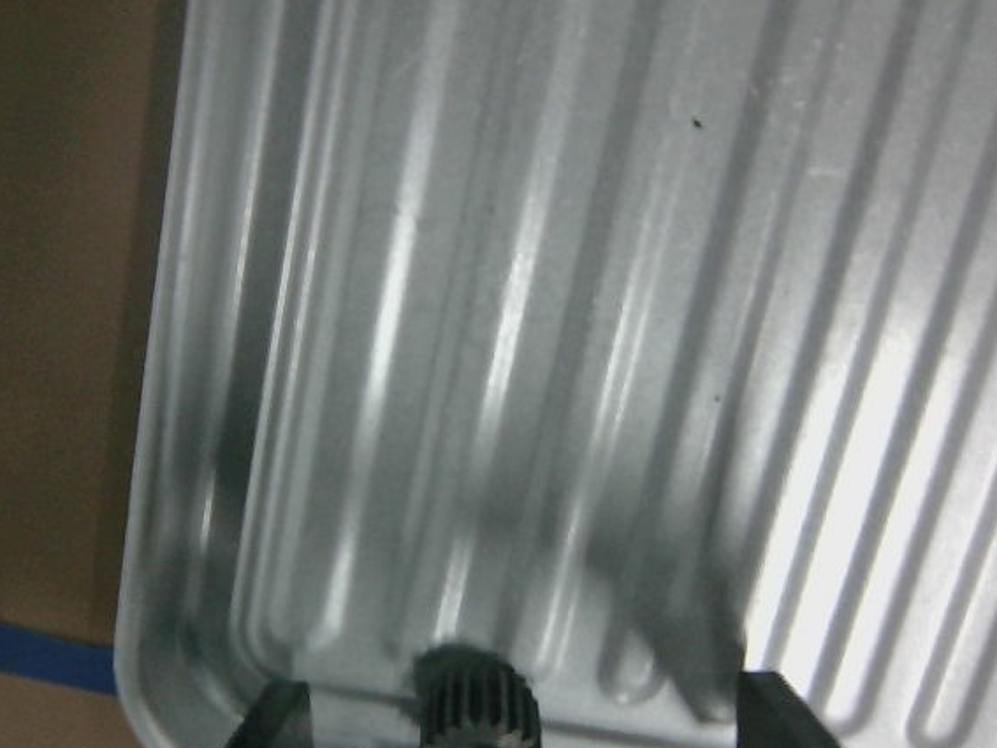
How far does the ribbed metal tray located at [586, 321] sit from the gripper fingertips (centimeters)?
Approx. 7.6 cm.
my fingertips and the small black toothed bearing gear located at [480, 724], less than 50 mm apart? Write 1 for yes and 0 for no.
1
